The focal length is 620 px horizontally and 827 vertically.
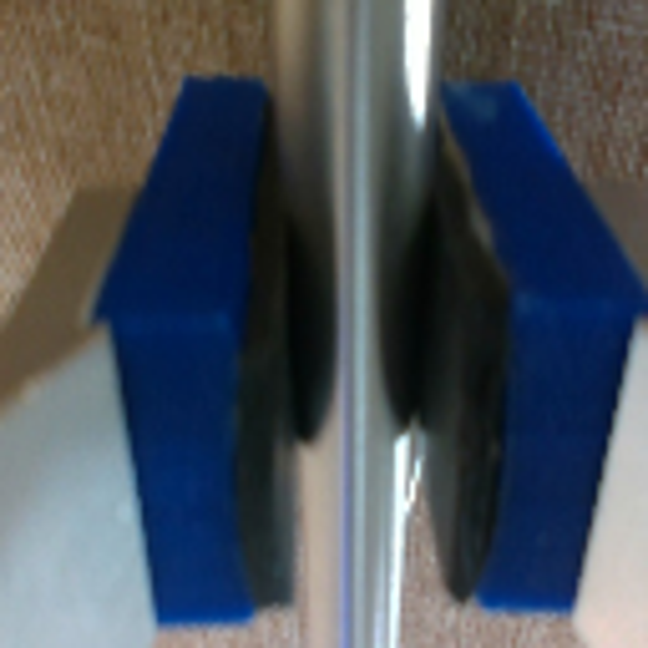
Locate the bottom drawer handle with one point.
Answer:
(372,154)

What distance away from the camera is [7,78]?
23.4cm
